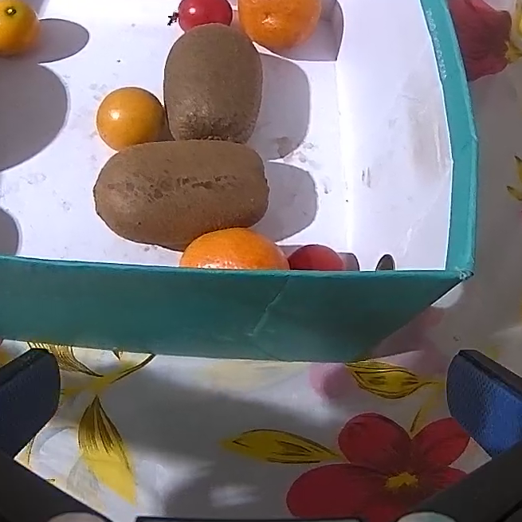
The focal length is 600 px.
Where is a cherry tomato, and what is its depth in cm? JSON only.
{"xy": [201, 7], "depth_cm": 30.5}
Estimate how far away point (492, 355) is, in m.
0.27
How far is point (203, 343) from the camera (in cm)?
22.0
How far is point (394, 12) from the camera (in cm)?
25.3
